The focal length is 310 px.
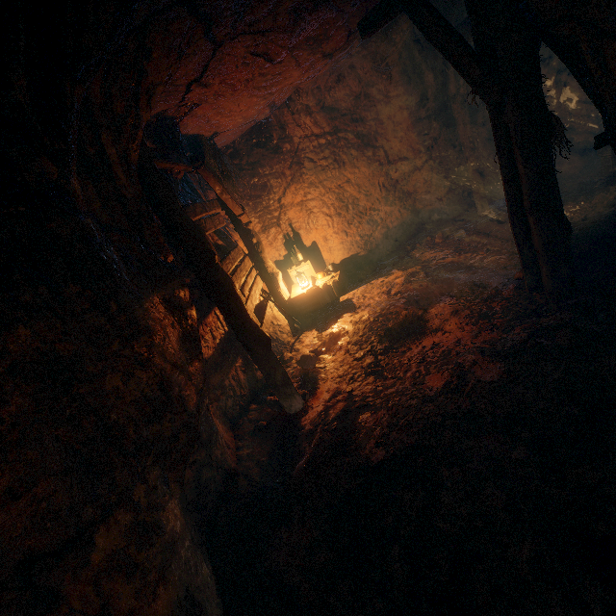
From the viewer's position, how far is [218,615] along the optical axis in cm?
271

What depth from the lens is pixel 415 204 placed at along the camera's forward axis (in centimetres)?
891

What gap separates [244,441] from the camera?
4672 millimetres

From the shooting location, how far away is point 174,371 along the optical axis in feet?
11.3

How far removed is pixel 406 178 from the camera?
8461mm

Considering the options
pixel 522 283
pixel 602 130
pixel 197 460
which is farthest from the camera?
pixel 602 130

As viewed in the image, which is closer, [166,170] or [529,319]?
[529,319]

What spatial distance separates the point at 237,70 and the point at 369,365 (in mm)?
4602

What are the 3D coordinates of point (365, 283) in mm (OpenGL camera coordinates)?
(1392, 597, -7488)

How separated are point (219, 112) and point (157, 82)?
2.75 m

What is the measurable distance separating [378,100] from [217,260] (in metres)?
6.26

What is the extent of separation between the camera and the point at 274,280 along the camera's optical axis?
7562 millimetres

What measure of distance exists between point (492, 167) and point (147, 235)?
845 centimetres

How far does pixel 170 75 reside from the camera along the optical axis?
3.14 m

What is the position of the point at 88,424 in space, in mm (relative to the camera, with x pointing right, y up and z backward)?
(-1720, -914, -2408)

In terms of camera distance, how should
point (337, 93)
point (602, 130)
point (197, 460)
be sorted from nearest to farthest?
point (197, 460), point (337, 93), point (602, 130)

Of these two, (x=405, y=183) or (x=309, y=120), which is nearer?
(x=309, y=120)

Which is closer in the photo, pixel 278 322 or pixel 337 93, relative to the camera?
pixel 278 322

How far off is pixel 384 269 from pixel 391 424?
5067 mm

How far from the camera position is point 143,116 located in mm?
3221

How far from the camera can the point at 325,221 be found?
27.9 feet

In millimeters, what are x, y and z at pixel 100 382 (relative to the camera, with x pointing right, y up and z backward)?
(-1760, -633, -2613)

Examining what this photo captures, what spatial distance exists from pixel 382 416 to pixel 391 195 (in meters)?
6.76
